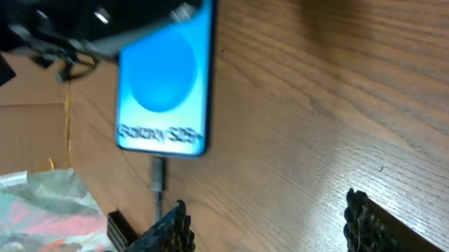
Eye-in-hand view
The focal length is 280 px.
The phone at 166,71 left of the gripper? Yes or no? yes
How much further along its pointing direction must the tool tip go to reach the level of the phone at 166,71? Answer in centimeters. 11
